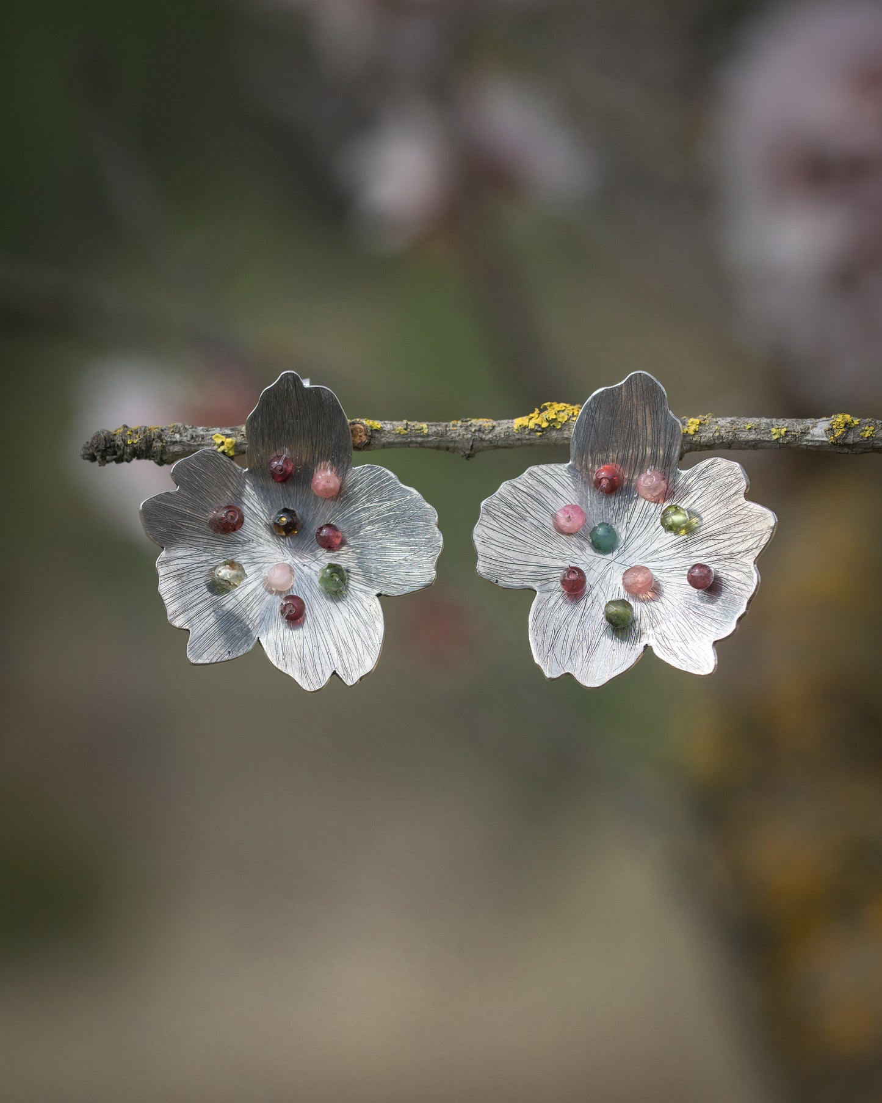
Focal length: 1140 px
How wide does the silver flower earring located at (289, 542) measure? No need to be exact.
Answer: approximately 0.03 meters
